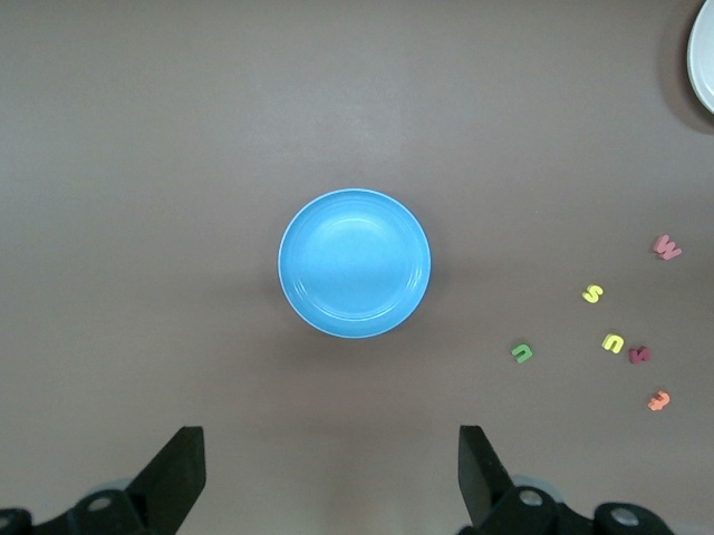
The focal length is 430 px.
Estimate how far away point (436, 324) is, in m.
0.602
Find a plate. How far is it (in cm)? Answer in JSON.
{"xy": [355, 263], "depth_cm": 57.9}
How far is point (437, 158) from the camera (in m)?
0.560
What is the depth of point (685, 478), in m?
0.657
